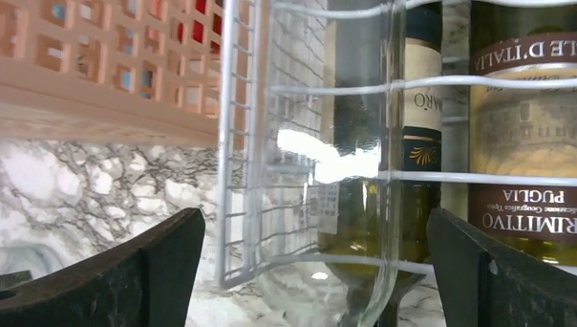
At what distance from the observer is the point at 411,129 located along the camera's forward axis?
0.219 meters

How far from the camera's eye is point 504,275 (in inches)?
3.22

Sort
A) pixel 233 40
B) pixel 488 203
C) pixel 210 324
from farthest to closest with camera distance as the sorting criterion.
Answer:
pixel 210 324 > pixel 488 203 > pixel 233 40

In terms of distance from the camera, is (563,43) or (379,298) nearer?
(379,298)

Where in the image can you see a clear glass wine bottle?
(335, 124)

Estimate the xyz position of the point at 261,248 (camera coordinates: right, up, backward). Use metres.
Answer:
(-0.011, -0.037, -0.184)

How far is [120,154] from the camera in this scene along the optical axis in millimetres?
402

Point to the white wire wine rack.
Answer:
[240,124]

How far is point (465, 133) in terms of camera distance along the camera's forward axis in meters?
0.275

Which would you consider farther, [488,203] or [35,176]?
[35,176]

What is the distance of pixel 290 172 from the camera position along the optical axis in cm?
19.3

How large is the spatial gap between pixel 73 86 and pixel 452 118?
22.7cm

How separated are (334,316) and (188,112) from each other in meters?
0.173

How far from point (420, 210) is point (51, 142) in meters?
0.383

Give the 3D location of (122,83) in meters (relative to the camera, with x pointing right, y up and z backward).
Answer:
(-0.088, 0.043, -0.232)

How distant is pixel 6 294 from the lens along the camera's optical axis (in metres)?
0.082

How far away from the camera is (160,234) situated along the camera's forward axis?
120mm

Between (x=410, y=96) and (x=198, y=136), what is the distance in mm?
149

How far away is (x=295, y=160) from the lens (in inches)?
7.65
